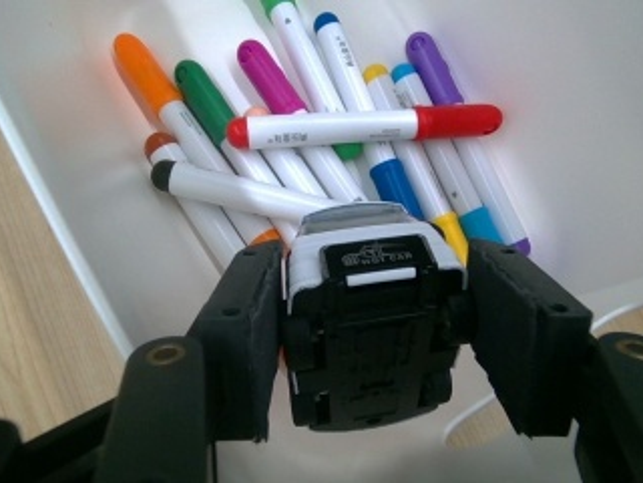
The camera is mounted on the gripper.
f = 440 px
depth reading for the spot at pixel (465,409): 222 mm
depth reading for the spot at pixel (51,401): 205 mm
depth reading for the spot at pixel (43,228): 219 mm
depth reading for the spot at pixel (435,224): 222 mm
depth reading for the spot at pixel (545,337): 68 mm
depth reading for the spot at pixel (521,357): 73 mm
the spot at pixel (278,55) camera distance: 244 mm
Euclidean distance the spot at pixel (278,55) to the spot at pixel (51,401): 207 mm
